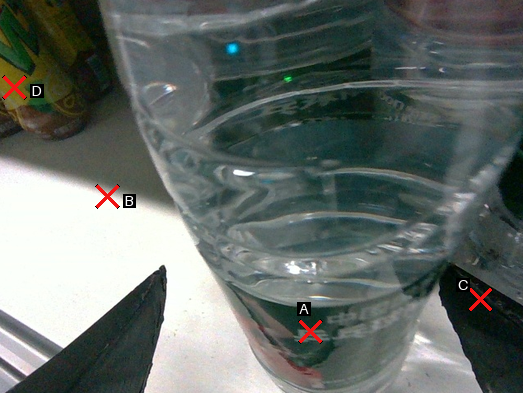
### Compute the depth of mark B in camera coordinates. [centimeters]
27.1cm.

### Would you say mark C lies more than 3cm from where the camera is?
Yep.

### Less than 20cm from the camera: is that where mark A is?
Yep.

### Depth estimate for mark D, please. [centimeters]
29.4cm.

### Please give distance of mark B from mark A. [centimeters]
24.6cm.

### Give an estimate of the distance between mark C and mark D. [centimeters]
36.8cm.

